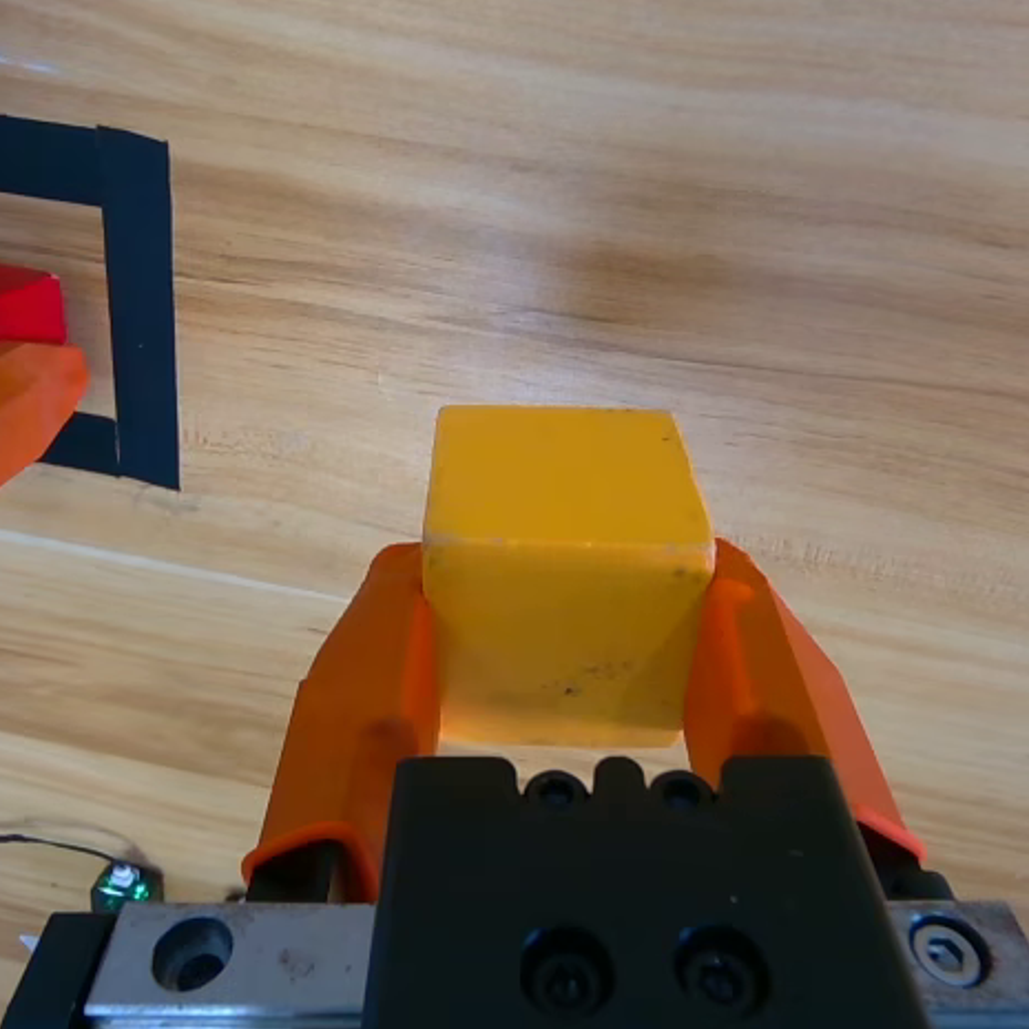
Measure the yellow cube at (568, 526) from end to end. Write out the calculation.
Physical size: about 5.6 cm
Endpoints: (568, 408), (568, 744)
Size in the image = 744 - 408 = 336 px
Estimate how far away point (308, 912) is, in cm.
7.9
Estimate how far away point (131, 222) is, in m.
0.236
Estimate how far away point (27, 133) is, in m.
0.229
